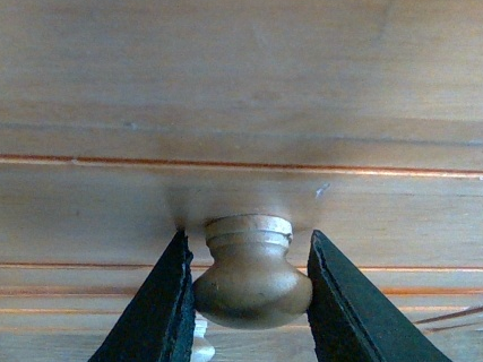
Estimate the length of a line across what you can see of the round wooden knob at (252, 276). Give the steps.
True size ≈ 2.2 cm
Edges: (252, 214), (252, 328)
Size in the image = 328 − 214 = 114 px
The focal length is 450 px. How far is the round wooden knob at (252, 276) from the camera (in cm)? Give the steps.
Distance = focal length × true size ÷ size in the image = 450 × 2.2 ÷ 114 = 8.7 cm
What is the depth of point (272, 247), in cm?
8.7
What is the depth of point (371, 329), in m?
0.068
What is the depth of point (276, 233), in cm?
8.9
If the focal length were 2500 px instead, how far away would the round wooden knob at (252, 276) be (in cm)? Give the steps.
Distance = focal length × true size ÷ size in the image = 2500 × 2.2 ÷ 114 = 48.2 cm
